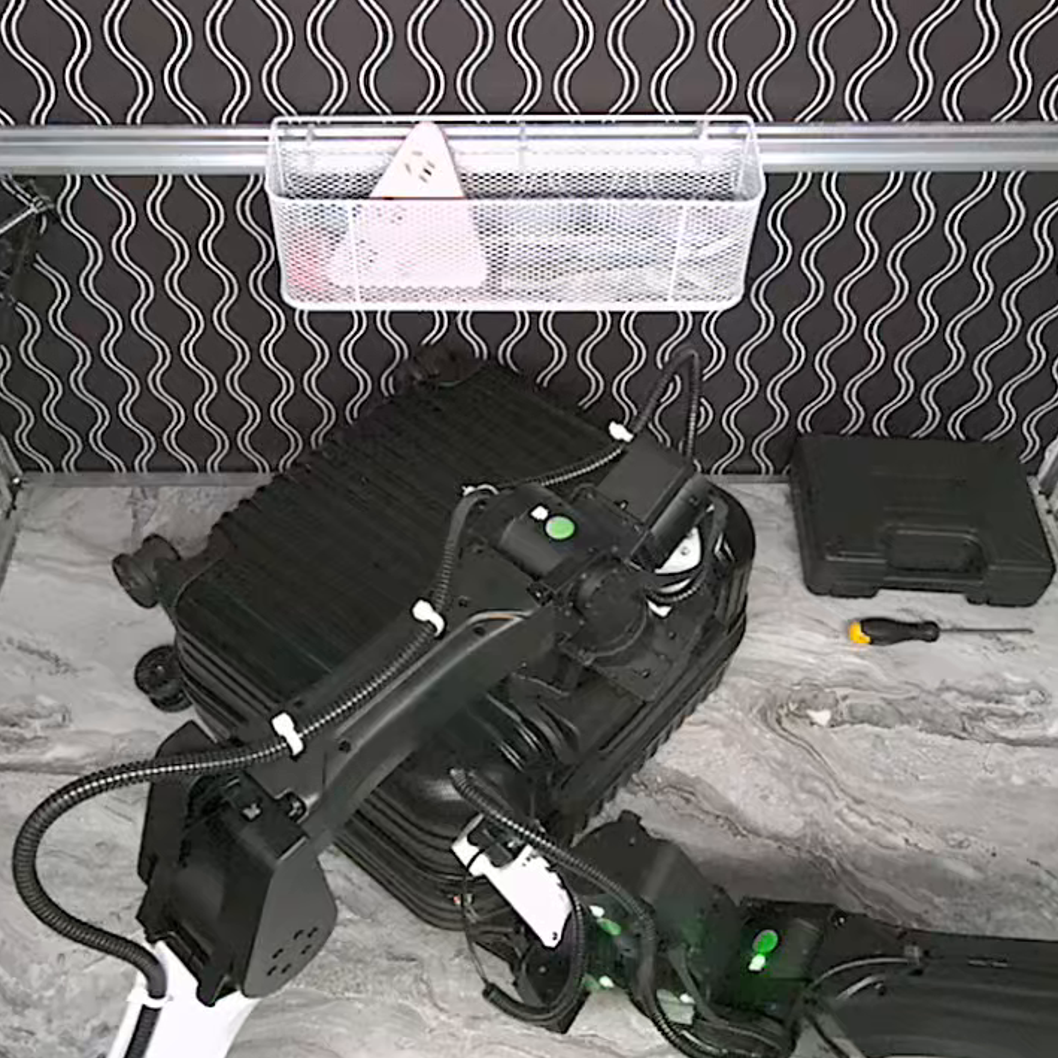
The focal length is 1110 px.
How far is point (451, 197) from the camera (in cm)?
91.1
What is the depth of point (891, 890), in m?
0.930
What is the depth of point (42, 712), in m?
1.035
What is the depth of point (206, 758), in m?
0.527
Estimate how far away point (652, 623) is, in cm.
75.3
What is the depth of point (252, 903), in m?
0.512
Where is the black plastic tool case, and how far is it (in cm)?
(942, 517), 112.6 cm
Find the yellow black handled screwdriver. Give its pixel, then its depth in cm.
(866, 630), 107.7 cm
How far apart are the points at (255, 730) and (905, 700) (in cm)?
72.6
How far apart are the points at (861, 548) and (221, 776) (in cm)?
74.5
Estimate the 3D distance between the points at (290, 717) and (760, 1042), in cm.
31.3
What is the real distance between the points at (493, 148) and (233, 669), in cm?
48.1
